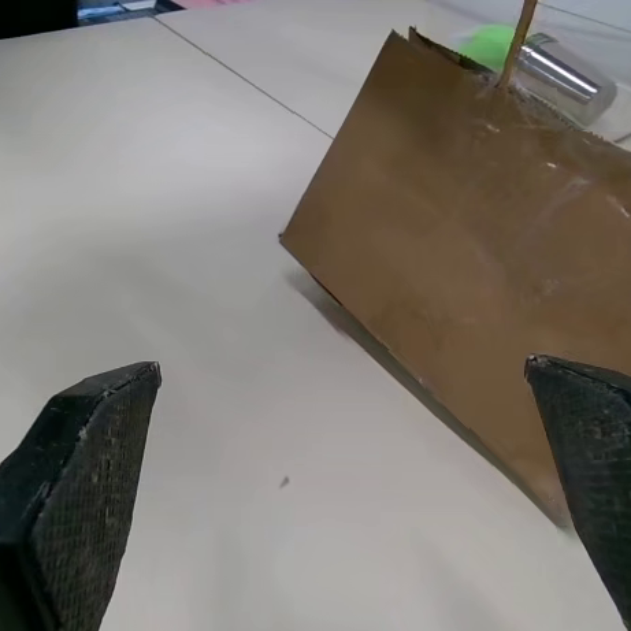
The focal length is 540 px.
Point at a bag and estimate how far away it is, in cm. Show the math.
Position in the image: (490, 236)
Opposite edges: (400, 362), (617, 148)
Size in the image = sqrt((617 - 400)**2 + (362 - 148)**2) = 305 px
True size ~ 12.7 cm
Distance = focal length * true size / size in the image = 540 * 12.7 / 305 = 22.5 cm
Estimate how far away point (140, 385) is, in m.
0.092
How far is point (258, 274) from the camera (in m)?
0.323
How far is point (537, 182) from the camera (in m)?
0.216
